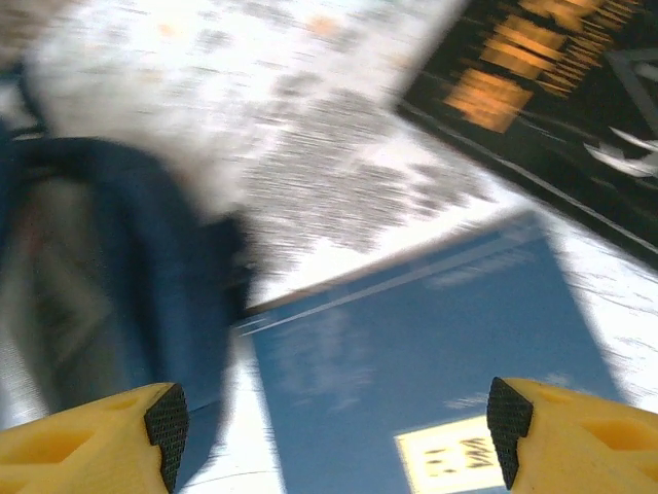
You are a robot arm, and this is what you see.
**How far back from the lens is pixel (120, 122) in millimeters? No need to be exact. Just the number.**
334

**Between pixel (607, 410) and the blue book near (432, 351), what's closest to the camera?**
pixel (607, 410)

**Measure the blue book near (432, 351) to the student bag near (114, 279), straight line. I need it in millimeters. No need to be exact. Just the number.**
177

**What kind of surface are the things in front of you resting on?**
A whitish surface with mottled grey patches.

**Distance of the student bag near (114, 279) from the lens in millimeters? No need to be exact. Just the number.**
220

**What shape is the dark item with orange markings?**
Rectangular, with straight edges.

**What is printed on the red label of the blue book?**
The label is pale yellow, not red.

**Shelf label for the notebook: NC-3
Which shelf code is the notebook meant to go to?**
NC-3

